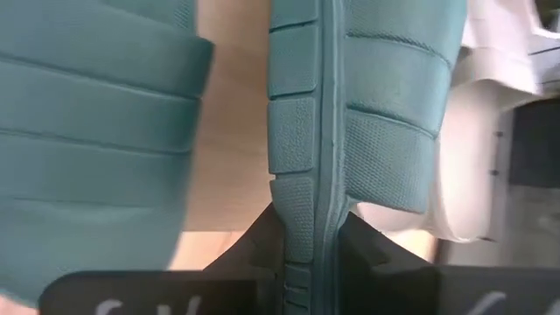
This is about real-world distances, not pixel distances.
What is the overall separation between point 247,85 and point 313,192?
11.7cm

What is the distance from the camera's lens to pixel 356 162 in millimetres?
79

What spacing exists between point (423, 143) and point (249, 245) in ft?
0.19

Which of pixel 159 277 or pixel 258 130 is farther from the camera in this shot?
pixel 258 130

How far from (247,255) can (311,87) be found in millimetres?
48

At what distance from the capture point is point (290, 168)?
0.08 meters

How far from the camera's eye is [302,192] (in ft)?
0.27

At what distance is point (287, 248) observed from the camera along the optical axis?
0.274 feet

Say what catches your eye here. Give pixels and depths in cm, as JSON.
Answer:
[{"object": "teal slide", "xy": [367, 114], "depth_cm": 7.9}]

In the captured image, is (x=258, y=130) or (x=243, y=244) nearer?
(x=243, y=244)

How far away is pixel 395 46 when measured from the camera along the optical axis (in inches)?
3.08

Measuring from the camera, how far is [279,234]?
75mm

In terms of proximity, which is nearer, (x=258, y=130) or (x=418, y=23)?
(x=418, y=23)

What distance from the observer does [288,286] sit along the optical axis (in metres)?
0.08

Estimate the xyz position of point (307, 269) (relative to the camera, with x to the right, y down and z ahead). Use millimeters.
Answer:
(8, 32, 82)

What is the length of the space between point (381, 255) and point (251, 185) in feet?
0.44

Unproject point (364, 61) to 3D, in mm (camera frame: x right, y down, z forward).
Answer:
(24, -27, 79)

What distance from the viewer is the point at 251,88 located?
0.18 metres
